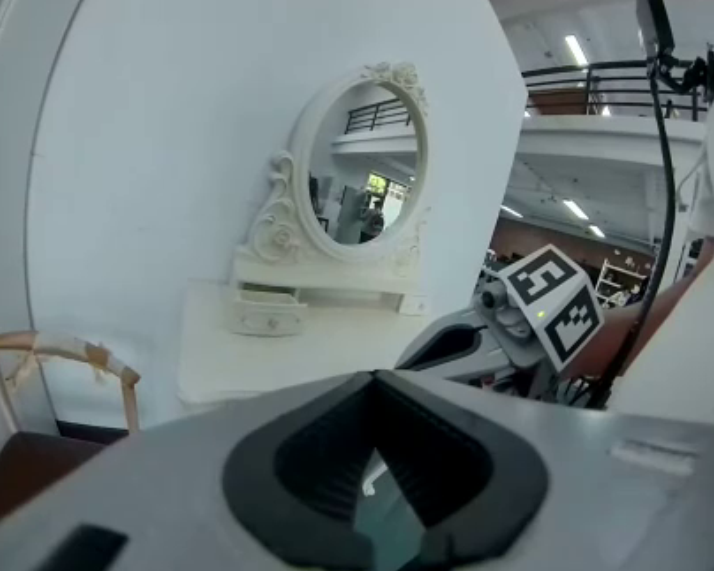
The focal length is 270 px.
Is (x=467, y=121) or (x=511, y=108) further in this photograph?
(x=511, y=108)

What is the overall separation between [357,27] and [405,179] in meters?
0.660

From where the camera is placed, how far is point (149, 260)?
698mm

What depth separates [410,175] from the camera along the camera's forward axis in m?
1.133

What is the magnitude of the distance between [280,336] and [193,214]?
1.490 ft

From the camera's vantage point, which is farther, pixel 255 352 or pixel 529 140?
pixel 529 140

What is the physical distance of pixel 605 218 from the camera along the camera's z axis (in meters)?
4.129

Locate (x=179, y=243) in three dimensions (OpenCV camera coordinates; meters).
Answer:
(-0.544, -0.117, 0.724)

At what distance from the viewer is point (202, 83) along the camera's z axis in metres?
0.573

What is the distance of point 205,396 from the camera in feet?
1.359

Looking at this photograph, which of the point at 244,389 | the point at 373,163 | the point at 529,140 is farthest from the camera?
the point at 529,140

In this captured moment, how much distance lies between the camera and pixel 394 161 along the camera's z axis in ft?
3.468

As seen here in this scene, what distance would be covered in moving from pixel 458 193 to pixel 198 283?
1286 mm

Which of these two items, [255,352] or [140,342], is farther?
[140,342]

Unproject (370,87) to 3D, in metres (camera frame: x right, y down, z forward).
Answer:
(0.048, -0.764, 0.858)

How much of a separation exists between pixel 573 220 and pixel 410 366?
6243mm

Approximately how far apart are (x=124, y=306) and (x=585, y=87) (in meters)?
5.931

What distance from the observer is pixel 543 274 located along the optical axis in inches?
8.27

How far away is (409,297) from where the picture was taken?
1089 millimetres

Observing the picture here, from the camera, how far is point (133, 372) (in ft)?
1.656

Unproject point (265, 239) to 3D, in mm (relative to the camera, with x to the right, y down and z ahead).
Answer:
(-282, -138, 789)

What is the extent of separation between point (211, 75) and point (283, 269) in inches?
25.03

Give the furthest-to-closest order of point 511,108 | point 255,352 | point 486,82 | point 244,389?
point 511,108, point 486,82, point 255,352, point 244,389
